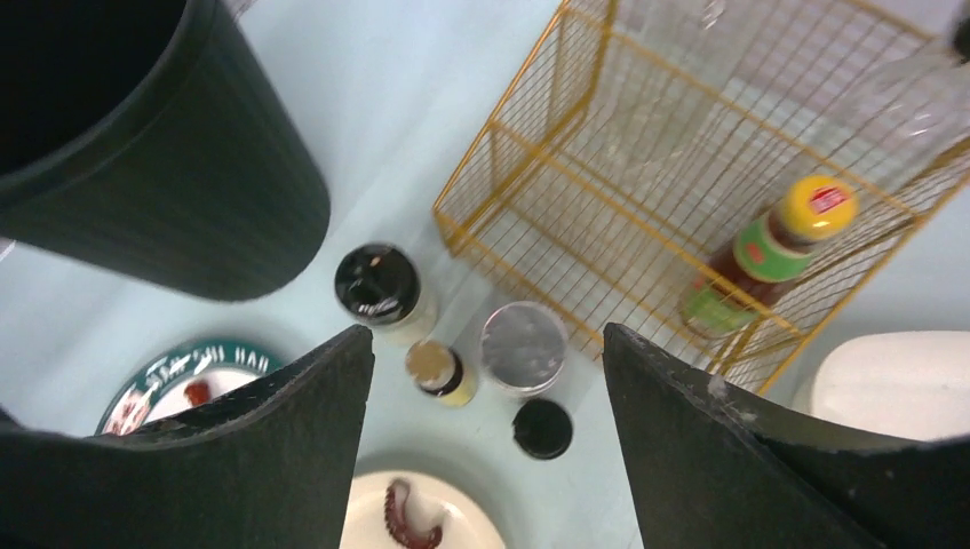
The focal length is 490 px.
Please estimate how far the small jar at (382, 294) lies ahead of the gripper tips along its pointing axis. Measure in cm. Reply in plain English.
Ignoring sideways offset, the small jar at (382, 294) is ahead of the fingertips along the gripper's axis by 13.7 centimetres.
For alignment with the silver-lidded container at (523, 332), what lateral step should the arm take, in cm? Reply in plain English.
The left-right offset of the silver-lidded container at (523, 332) with respect to the end effector is 2.2 centimetres to the right.
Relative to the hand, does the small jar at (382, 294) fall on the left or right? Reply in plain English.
In the photo, the small jar at (382, 294) is found to the left of the gripper.
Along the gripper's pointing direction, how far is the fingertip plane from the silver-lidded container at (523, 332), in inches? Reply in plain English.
Counting only the direction the gripper points, the silver-lidded container at (523, 332) is ahead of the jaw tips by 3.5 inches.
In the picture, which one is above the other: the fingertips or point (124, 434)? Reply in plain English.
The fingertips appear above point (124, 434) in the picture.
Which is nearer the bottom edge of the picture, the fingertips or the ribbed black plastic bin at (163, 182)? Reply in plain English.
The fingertips are nearer the bottom of the picture than the ribbed black plastic bin at (163, 182).
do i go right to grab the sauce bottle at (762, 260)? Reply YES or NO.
YES
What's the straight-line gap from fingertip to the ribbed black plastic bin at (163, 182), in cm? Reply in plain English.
Distance from the claw tips to the ribbed black plastic bin at (163, 182) is estimated at 23.9 centimetres.
